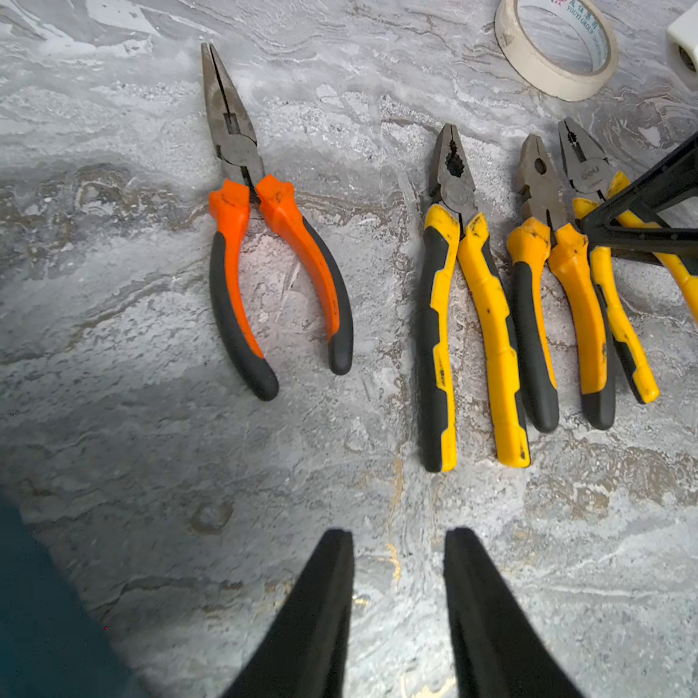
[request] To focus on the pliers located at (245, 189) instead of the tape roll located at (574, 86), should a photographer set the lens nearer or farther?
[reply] nearer
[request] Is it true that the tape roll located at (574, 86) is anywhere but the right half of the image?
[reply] no
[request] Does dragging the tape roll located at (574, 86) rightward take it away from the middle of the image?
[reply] yes
